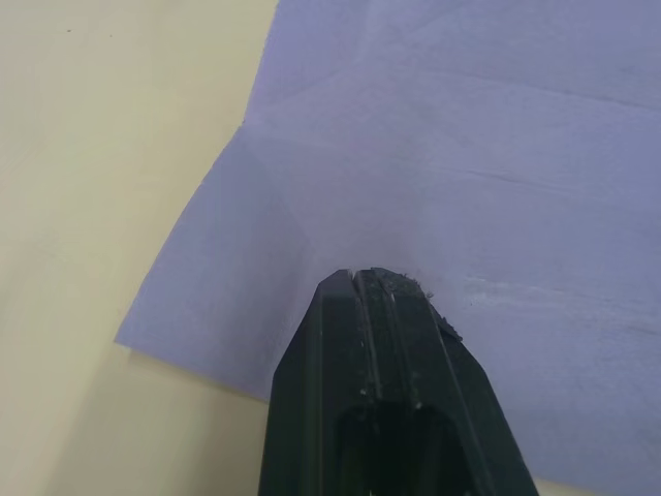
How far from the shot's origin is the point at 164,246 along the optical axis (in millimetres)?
99

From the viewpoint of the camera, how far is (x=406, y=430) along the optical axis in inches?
2.20

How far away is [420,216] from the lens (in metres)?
0.106

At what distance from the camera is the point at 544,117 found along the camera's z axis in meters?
0.116

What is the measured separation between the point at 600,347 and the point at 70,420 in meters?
0.117

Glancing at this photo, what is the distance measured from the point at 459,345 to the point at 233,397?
0.159 feet

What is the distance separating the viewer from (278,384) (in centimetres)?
6.3

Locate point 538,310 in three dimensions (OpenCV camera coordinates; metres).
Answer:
(0.048, 0.015, 0.094)

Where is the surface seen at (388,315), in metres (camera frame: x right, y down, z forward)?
(0.010, 0.011, 0.067)

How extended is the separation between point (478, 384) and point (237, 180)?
0.247 ft

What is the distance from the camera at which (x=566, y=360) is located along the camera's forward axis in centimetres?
8.9

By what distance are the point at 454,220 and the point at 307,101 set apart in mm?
55

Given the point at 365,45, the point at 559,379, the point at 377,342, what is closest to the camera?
the point at 377,342

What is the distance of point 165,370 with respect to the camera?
0.088m

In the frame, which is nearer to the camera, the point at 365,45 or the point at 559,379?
the point at 559,379

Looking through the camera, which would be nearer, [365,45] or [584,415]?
[584,415]

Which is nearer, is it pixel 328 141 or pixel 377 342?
pixel 377 342

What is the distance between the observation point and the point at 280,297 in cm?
9.2

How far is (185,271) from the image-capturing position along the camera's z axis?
9.3 centimetres

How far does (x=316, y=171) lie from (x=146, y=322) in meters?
0.056

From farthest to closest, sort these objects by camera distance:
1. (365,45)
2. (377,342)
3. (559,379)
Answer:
(365,45), (559,379), (377,342)

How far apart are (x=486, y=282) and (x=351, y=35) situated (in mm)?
86

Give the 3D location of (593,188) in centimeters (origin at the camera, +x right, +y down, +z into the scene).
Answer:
(7.0, -1.6, 10.7)
